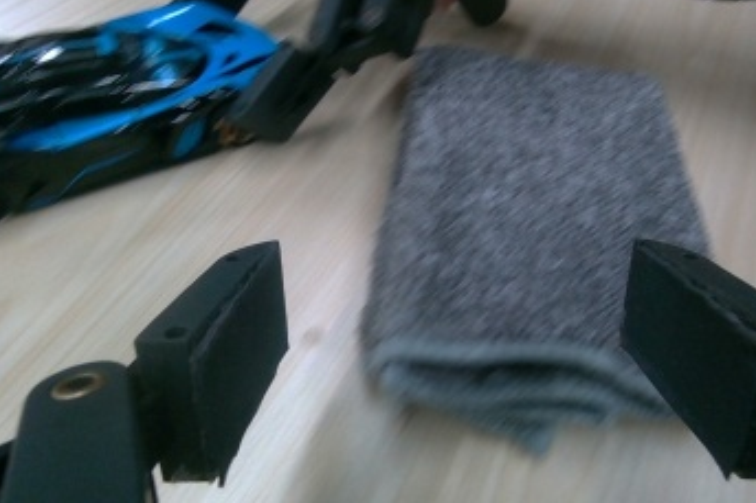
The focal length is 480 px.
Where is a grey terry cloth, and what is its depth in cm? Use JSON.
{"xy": [464, 359], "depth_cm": 11.7}
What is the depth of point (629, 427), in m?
0.142
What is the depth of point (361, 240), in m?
0.171
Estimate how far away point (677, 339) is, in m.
0.081
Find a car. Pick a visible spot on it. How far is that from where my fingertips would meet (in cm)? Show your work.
Where the fingertips would meet: pixel (449, 271), depth ≈ 11.4 cm
Car: pixel (89, 106), depth ≈ 15.9 cm
Forward = object depth - fingertip depth = 15.9 - 11.4 = 4.5 cm
Right of the fingertips ≈ -11.7 cm
Down from the fingertips ≈ -5.2 cm
Straight-line distance = √(forward² + right² + down²) = √(4.5² + (-11.7)² + (-5.2)²) = 13.6 cm
